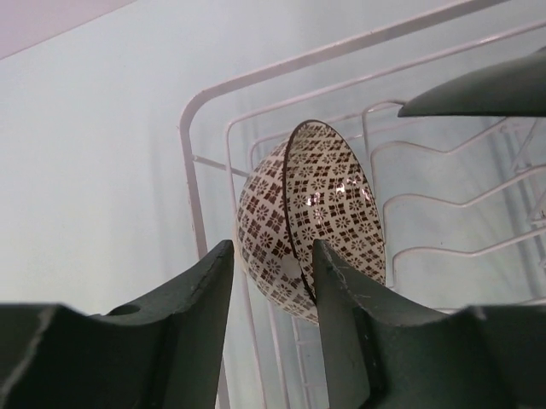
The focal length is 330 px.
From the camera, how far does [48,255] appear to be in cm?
33.8

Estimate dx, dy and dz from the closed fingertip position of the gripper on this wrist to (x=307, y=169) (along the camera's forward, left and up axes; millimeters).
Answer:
(35, -19, 38)

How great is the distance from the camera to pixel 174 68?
321mm

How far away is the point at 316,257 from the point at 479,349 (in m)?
0.100

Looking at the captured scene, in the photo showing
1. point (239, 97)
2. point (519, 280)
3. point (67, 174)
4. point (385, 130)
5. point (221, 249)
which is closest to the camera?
point (221, 249)

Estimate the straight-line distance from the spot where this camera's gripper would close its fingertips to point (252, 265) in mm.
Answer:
12

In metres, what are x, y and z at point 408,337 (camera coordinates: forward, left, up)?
(0.046, -0.018, -0.018)

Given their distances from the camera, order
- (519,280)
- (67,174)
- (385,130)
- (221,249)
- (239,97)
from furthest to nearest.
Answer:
(67,174), (239,97), (385,130), (519,280), (221,249)

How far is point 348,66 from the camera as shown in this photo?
271mm

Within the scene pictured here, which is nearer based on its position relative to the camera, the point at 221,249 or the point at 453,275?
the point at 221,249

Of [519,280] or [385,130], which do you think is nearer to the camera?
[519,280]

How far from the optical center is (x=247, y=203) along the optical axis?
0.503 feet

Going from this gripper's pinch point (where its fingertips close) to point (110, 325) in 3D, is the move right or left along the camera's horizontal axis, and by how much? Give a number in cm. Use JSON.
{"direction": "left", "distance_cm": 1.9}

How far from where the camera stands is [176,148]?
1.007 ft

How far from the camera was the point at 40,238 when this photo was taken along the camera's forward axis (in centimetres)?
34.5

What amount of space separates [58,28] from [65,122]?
11.0 cm

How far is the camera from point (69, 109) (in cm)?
35.7

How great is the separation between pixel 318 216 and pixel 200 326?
0.115 metres

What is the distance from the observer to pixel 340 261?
113 mm

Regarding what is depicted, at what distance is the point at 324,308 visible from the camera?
0.113 m

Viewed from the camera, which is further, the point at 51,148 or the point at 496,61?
the point at 51,148

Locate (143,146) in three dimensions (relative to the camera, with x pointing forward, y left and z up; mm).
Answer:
(318, 127, 58)

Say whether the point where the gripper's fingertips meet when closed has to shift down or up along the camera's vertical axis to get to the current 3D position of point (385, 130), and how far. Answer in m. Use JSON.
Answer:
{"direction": "up", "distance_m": 0.077}

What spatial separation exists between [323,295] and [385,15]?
252mm

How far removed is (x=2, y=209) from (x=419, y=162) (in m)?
0.433

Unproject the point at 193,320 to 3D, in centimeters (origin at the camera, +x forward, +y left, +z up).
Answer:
(7.8, 1.9, -2.7)

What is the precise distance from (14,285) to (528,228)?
0.469 meters
